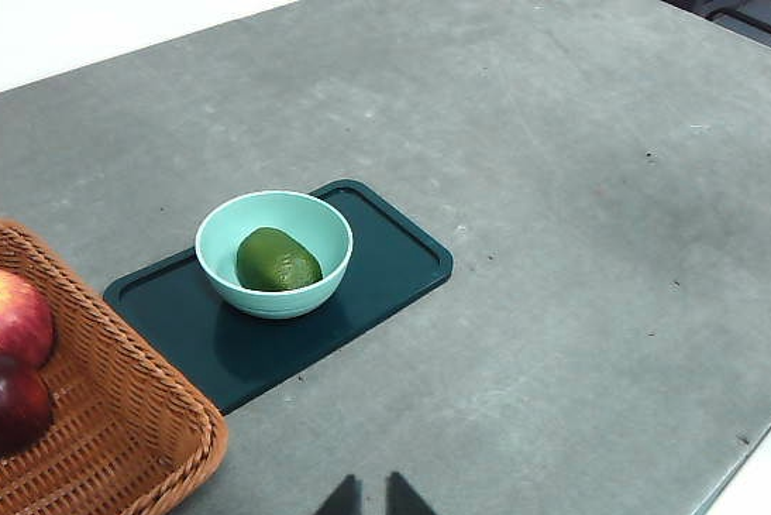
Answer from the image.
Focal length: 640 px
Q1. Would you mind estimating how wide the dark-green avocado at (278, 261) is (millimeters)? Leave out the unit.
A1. 64

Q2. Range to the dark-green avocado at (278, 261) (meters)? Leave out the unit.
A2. 0.49

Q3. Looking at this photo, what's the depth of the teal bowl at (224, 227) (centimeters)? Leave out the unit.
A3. 51

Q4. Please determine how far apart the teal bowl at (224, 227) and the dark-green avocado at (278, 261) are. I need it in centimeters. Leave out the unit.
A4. 6

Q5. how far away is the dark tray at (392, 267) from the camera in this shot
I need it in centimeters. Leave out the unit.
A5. 56

